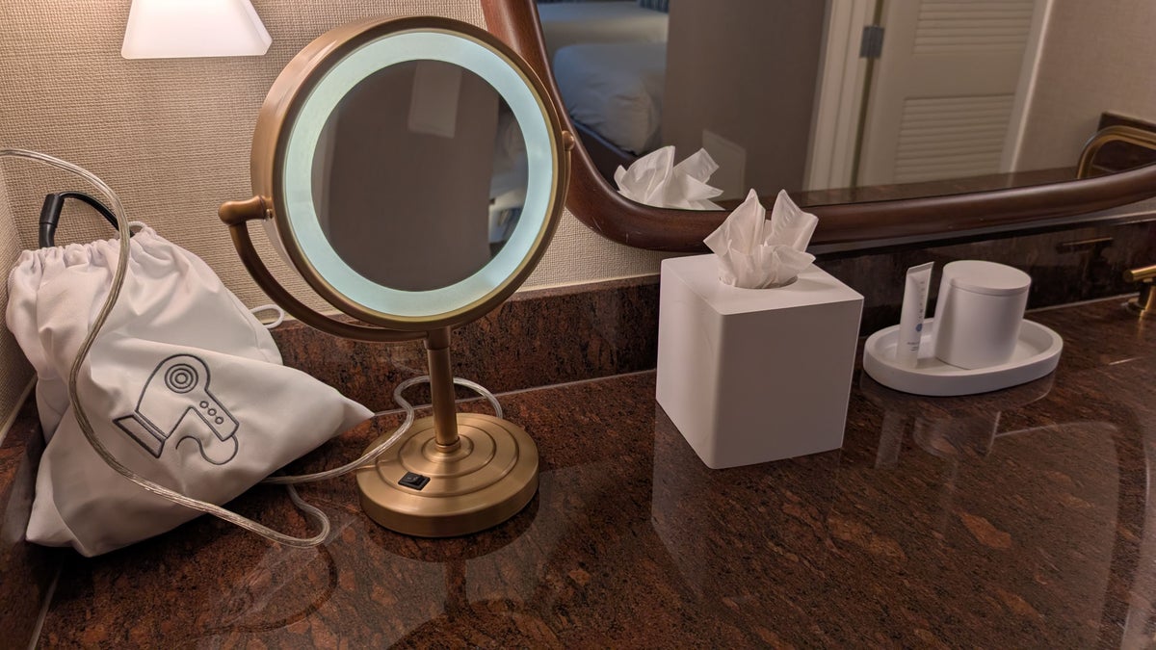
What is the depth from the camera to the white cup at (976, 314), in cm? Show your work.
Edges: (981, 260), (981, 368)
Actual size across the line of sight ~ 11.7 cm
Size in pixels = 368 - 260 = 108 px
Focal length ~ 810 px
Depth = focal length * actual size / size in pixels = 810 * 11.7 / 108 = 87.8 cm
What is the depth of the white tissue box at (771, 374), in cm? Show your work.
Edges: (712, 253), (712, 468)
Actual size across the line of sight ~ 19.5 cm
Size in pixels = 468 - 253 = 215 px
Depth = focal length * actual size / size in pixels = 810 * 19.5 / 215 = 73.5 cm
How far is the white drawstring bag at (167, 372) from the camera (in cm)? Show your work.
Edges: (38, 413), (371, 413)
Actual size across the line of sight ~ 25.6 cm
Size in pixels = 371 - 38 = 333 px
Depth = focal length * actual size / size in pixels = 810 * 25.6 / 333 = 62.3 cm
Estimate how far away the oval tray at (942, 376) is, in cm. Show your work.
Edges: (862, 356), (1060, 356)
Actual size across the line of sight ~ 21.8 cm
Size in pixels = 1060 - 862 = 198 px
Depth = focal length * actual size / size in pixels = 810 * 21.8 / 198 = 89.2 cm
